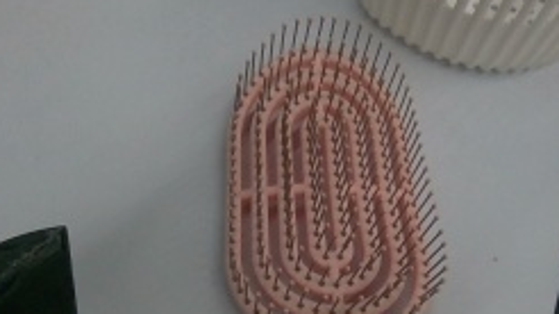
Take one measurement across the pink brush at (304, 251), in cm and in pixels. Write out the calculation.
Actual span ≈ 7.9 cm
Edges: (228, 251), (441, 251)
Span in pixels = 441 - 228 = 213 px
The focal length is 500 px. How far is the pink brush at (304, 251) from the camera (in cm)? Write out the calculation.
Distance from the camera = focal length · actual span / span in pixels = 500 · 7.9 / 213 = 18.5 cm
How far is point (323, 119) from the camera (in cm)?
19.2
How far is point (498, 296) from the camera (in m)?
0.178
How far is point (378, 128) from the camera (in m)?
0.195
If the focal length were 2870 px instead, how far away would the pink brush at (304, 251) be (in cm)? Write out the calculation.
Distance from the camera = focal length · actual span / span in pixels = 2870 · 7.9 / 213 = 106.4 cm
